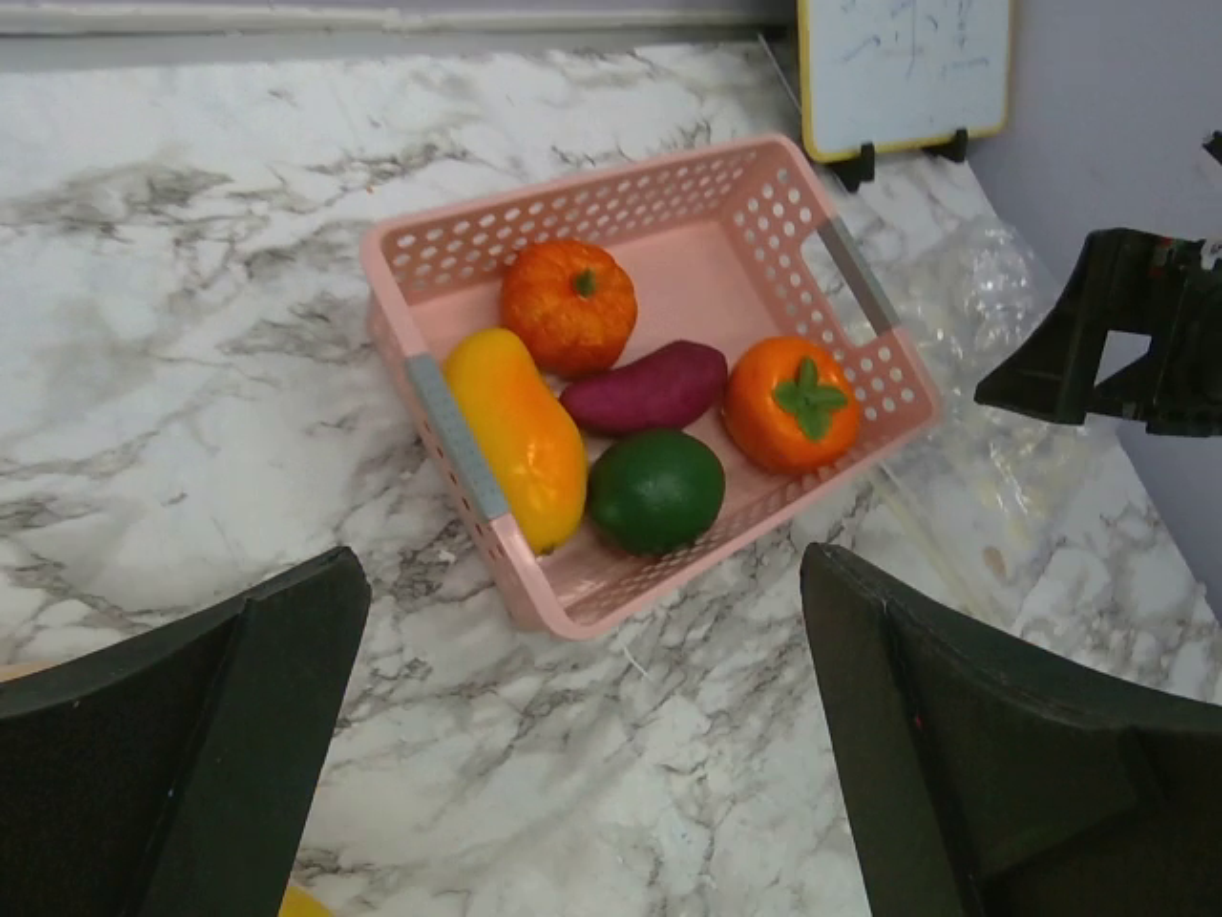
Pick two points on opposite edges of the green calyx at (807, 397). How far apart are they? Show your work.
Actual size ≈ 3.4 cm
Edge pixels: (792, 380), (831, 422)
Apparent size = √((831 - 792)² + (422 - 380)²) = 57 px
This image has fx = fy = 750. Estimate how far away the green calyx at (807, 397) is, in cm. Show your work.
Depth = focal length · actual size / apparent size = 750 · 3.4 / 57 = 44.7 cm
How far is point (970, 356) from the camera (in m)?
0.644
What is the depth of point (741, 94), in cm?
61.0
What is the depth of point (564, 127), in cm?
51.3
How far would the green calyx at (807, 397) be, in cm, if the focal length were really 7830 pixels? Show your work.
Depth = focal length · actual size / apparent size = 7830 · 3.4 / 57 = 467.1 cm
